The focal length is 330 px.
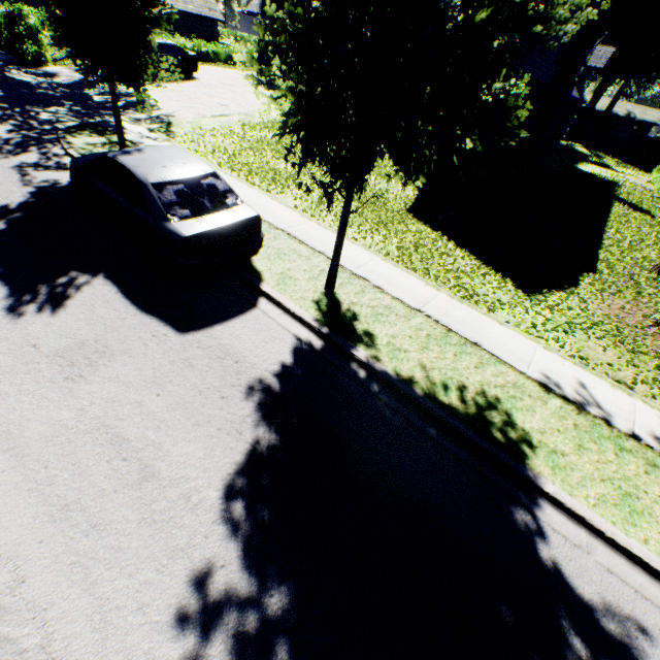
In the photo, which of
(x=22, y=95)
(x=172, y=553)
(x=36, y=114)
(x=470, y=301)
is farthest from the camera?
(x=22, y=95)

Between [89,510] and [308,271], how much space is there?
528cm

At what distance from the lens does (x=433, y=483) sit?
4.14 m

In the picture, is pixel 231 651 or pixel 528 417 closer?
pixel 231 651

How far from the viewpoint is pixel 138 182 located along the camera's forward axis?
5578 millimetres

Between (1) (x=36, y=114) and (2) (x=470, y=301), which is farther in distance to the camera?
(1) (x=36, y=114)

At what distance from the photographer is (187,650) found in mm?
2641

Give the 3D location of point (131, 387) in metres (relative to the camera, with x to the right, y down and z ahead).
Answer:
(-2.58, 0.75, 4.30)

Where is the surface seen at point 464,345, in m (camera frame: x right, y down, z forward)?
(2.54, 0.30, 6.22)

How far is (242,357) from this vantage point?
5.07 metres

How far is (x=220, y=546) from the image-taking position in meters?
3.20

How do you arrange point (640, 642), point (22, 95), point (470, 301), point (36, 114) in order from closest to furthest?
point (640, 642), point (470, 301), point (36, 114), point (22, 95)

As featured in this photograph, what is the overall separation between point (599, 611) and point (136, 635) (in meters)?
4.46

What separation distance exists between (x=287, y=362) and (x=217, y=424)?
1.44 m

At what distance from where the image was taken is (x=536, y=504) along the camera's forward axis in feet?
13.8

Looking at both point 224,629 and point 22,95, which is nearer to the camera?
point 224,629

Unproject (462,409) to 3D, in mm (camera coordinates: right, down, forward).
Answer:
(2011, 1213, 5008)

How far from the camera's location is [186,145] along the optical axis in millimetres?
12172

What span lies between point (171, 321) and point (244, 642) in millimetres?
4212

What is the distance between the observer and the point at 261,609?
2910 mm

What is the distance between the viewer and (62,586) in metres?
2.77

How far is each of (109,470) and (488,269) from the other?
9232mm

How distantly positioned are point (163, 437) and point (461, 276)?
7.52 metres
